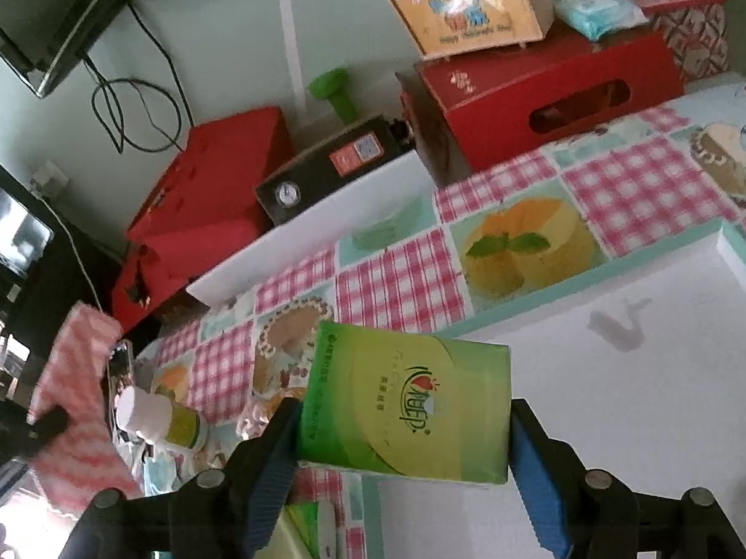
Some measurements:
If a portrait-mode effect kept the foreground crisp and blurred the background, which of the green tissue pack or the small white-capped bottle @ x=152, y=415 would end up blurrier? The small white-capped bottle.
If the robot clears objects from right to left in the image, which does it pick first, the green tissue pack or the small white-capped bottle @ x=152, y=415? The green tissue pack.
